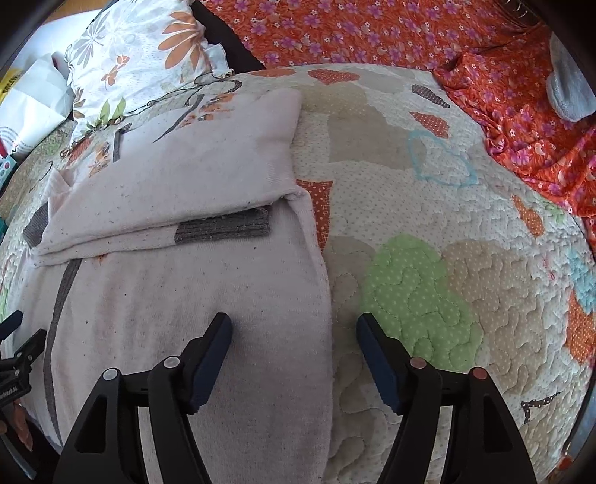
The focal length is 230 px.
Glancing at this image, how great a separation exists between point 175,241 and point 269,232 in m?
0.067

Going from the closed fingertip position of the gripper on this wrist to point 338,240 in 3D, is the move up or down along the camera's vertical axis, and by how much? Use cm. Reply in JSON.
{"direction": "up", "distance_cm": 4.7}

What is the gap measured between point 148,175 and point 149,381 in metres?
0.180

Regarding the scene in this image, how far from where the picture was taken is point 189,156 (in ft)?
0.566

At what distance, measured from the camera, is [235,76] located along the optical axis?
328mm

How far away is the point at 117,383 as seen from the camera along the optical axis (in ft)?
0.174

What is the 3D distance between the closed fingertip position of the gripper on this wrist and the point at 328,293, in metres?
0.025

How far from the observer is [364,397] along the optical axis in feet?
0.317

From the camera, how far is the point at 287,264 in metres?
0.134

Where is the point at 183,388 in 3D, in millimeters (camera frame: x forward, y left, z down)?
(60, 37, 44)

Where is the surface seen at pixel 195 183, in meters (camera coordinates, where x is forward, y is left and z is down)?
(0.154, 0.074, -0.055)

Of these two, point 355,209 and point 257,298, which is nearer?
point 257,298

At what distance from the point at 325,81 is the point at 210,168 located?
0.259 meters

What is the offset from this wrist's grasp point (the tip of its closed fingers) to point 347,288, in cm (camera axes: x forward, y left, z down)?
(0.0, -3.0, -1.8)

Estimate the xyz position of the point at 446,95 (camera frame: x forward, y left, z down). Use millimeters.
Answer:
(282, -293, -310)

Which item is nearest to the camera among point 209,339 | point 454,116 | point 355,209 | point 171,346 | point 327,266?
point 209,339

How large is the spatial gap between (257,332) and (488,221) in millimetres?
214

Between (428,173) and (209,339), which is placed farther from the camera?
(428,173)

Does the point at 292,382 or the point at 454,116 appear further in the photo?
the point at 454,116

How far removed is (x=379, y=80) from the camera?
281mm

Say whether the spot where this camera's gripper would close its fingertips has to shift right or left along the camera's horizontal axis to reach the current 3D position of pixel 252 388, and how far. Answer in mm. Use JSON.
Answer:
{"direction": "left", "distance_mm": 22}

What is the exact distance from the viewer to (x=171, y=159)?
175 mm

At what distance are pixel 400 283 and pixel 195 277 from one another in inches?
4.96

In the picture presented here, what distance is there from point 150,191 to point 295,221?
0.124 metres

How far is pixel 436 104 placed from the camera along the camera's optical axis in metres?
0.254

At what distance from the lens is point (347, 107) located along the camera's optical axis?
23.6 centimetres

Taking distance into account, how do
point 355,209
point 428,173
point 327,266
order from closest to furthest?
point 327,266 < point 355,209 < point 428,173
